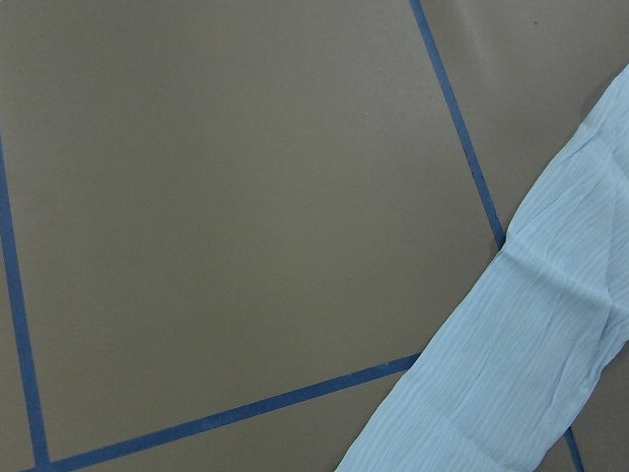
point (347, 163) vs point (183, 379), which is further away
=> Point (347, 163), it's more distant.
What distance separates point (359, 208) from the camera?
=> 41.3 centimeters from the camera.
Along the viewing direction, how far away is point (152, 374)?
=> That's 36.3 centimeters.
